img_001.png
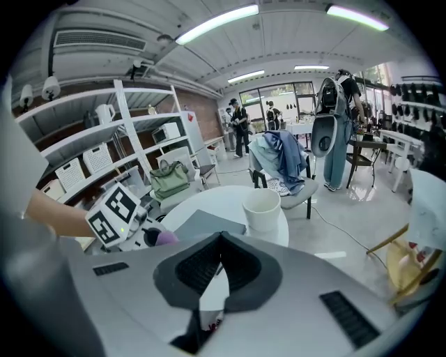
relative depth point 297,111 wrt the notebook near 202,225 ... 3.35 metres
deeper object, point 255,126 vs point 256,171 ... Point 255,126
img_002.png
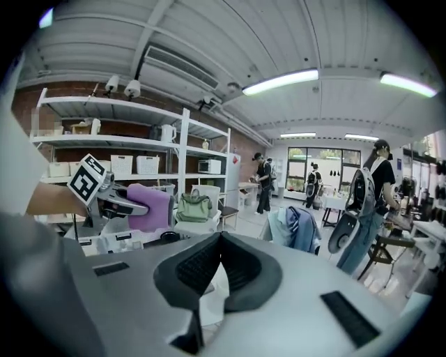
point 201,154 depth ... 2.05 metres
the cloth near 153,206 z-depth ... 0.23 metres
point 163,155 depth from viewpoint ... 1.74 metres
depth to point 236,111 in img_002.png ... 2.76 metres
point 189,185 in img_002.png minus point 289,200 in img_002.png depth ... -2.15 metres
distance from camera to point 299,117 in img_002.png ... 2.46 metres
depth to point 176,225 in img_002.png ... 1.18 metres
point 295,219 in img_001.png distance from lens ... 0.93 metres
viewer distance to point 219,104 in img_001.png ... 4.45 metres
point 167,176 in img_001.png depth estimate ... 1.19 metres
